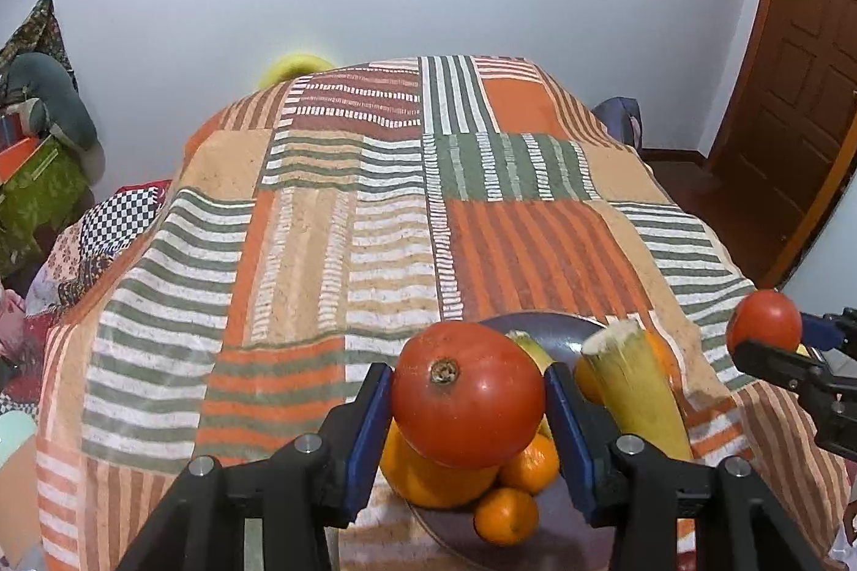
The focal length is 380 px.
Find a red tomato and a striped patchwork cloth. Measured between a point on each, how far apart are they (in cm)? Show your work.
Red tomato: pixel (468, 393), depth ≈ 9.8 cm
Striped patchwork cloth: pixel (346, 211), depth ≈ 37.2 cm
Gap in the image plane ≈ 16.3 cm
Depth gap = 37.2 - 9.8 = 27.4 cm
Straight-line distance = √(gap in the image plane² + depth gap²) = √(16.3² + 27.4²) = 31.9 cm
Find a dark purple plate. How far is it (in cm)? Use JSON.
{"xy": [563, 551], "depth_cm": 16.8}
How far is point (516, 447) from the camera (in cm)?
10.3
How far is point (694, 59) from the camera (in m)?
1.442
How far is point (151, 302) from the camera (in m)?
0.239
